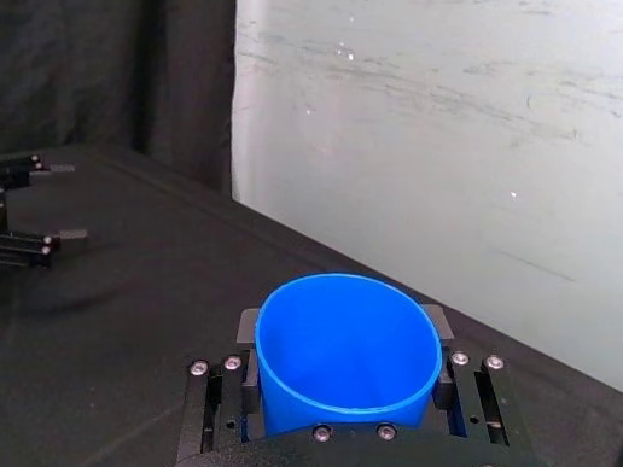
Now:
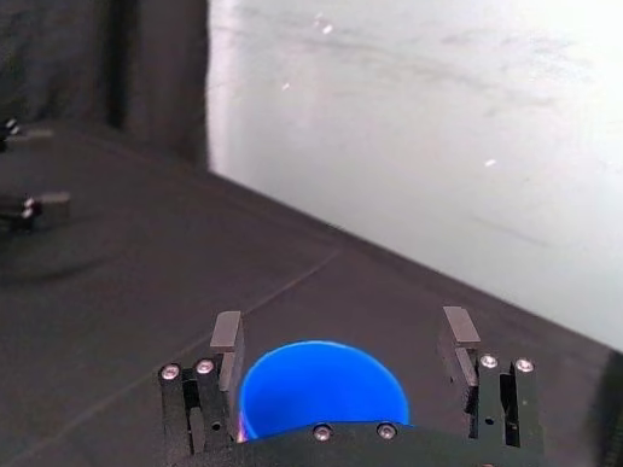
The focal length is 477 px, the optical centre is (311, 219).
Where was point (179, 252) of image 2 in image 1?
[195, 285]
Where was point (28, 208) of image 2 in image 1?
[46, 245]
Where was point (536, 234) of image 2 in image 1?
[561, 269]
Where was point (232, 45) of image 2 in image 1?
[257, 70]
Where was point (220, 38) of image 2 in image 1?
[245, 63]
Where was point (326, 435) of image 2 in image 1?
on the gripper
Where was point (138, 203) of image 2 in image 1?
[157, 232]
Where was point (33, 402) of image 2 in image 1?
[42, 443]
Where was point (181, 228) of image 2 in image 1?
[198, 260]
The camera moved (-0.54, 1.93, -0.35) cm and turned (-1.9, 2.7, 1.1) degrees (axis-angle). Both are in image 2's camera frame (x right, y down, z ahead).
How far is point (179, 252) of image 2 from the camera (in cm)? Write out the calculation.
In image 1: (195, 285)
Lens distortion: small
Without the rotation = (195, 285) rotated by (1.9, -2.7, -1.1) degrees = (173, 272)
Shift in y = 272 − 252 = 20 px
Pixels from centre = 272 − 219 = 53 px
Depth = (focal length × move down − pixels from centre × move ahead) ÷ shift = (477 × 1.93 − 53 × (-0.35)) ÷ 20 = (920.61 − (-18.55)) ÷ 20 = 939.16 ÷ 20 = 47.0 cm
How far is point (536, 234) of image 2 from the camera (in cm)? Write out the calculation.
In image 1: (561, 269)
Lens distortion: small
Without the rotation = (561, 269) rotated by (1.9, -2.7, -1.1) degrees = (533, 248)
Shift in y = 248 − 234 = 14 px
Pixels from centre = 248 − 219 = 29 px
Depth = (focal length × move down − pixels from centre × move ahead) ÷ shift = (477 × 1.93 − 29 × (-0.35)) ÷ 14 = (920.61 − (-10.15)) ÷ 14 = 930.76 ÷ 14 = 66.5 cm
